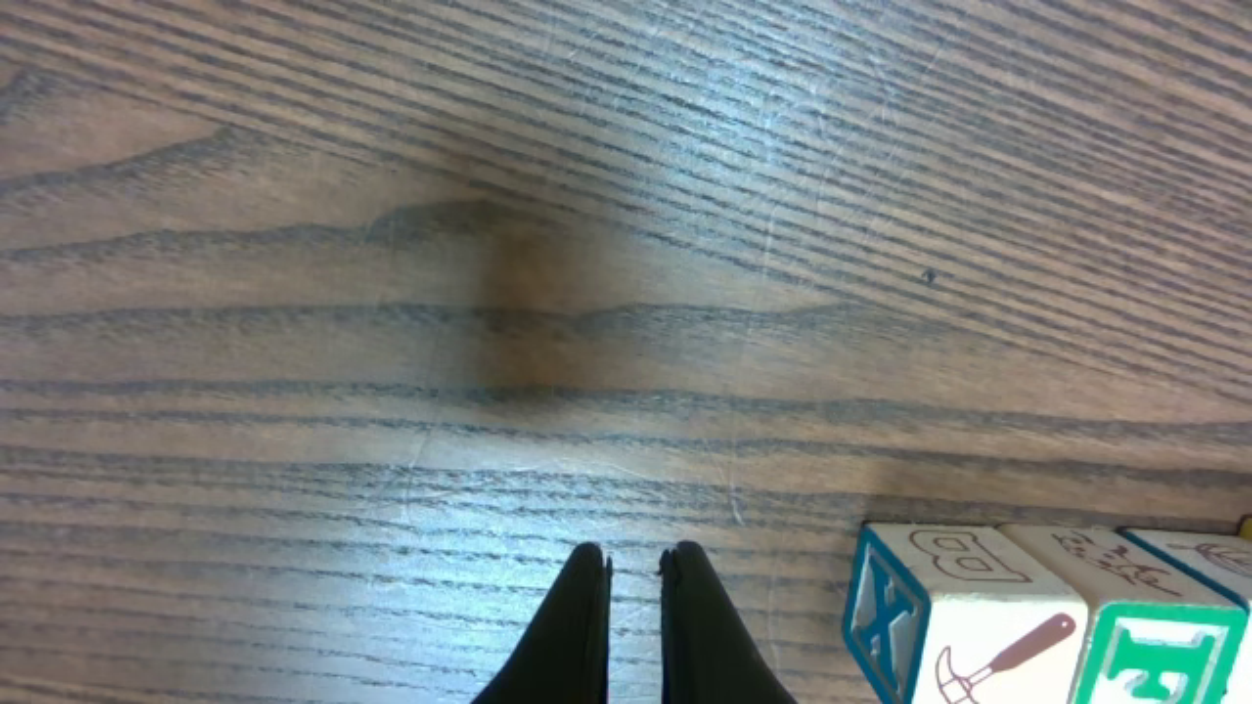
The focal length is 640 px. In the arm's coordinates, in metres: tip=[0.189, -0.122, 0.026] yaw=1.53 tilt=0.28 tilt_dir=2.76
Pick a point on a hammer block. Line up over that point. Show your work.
Hammer block: pixel (963, 616)
Going straight down, the gripper lands at: (606, 482)
Gap right in the picture ≈ 0.061 m
Gap up in the picture ≈ -0.015 m
Picture right, in the arm's axes = (cos(yaw), sin(yaw)) = (cos(1.53), sin(1.53)) = (0.041, 0.999)
Picture up, in the arm's axes = (-sin(yaw), cos(yaw)) = (-0.999, 0.041)
Move = gap right × picture right + gap up × picture up = 0.061 × (0.041, 0.999) + (-0.015) × (-0.999, 0.041) = (0.017, 0.060) m
Goal = tip + move = (0.189, -0.122) + (0.017, 0.060) = (0.206, -0.062) m
Length of the move = √(0.017² + 0.060²) = 0.062 m
Lined up to begin with (within 0.02 m)? 0.062 ≥ 0.02, so no
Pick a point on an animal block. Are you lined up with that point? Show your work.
Animal block: pixel (1166, 624)
Going straight down, the gripper lands at: (606, 482)
Gap right in the picture ≈ 0.100 m
Gap up in the picture ≈ -0.018 m
Picture right, in the arm's axes = (cos(yaw), sin(yaw)) = (cos(1.53), sin(1.53)) = (0.041, 0.999)
Picture up, in the arm's axes = (-sin(yaw), cos(yaw)) = (-0.999, 0.041)
Move = gap right × picture right + gap up × picture up = 0.100 × (0.041, 0.999) + (-0.018) × (-0.999, 0.041) = (0.022, 0.099) m
Goal = tip + move = (0.189, -0.122) + (0.022, 0.099) = (0.211, -0.023) m
Length of the move = √(0.022² + 0.099²) = 0.101 m
Lined up (within 0.02 m)? 0.101 ≥ 0.02, so no
